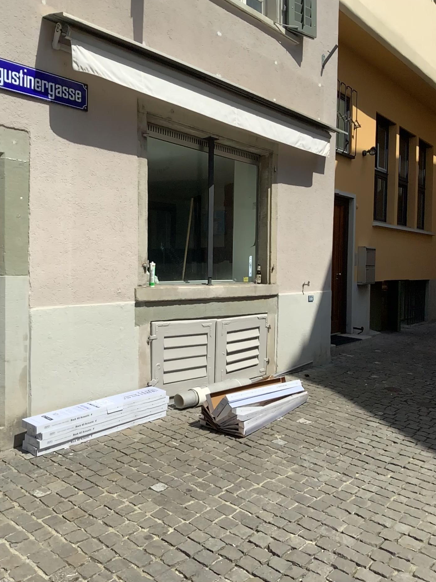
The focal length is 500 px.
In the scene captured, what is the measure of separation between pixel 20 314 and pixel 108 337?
813mm

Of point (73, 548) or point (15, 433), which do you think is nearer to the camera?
point (73, 548)

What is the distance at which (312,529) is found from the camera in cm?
272

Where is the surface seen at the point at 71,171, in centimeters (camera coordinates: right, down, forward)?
(-114, -93, 388)

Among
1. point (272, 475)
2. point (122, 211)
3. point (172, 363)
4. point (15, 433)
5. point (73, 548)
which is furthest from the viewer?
point (172, 363)

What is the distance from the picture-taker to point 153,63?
13.8 ft

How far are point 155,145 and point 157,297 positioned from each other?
1.47 meters

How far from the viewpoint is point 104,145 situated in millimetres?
4097

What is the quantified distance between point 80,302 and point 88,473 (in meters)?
1.35

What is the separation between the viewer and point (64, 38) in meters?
3.74

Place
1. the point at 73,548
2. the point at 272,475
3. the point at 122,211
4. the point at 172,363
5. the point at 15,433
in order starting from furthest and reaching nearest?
the point at 172,363 > the point at 122,211 > the point at 15,433 > the point at 272,475 > the point at 73,548

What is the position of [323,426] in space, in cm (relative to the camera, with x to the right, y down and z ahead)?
(90, 115, 424)

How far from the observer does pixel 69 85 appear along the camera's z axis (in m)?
3.79

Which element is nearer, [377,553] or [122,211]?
[377,553]

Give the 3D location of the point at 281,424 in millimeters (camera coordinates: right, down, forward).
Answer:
(548, 1142, 4282)

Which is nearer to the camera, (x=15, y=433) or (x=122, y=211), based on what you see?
(x=15, y=433)

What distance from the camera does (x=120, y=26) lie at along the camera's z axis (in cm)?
412

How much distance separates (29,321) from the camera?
367 centimetres

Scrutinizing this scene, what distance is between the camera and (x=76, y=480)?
313 cm

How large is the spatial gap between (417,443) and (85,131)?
363cm

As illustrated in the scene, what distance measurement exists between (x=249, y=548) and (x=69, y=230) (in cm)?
260

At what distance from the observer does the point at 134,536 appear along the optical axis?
256cm

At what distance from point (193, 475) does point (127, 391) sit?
1291 mm
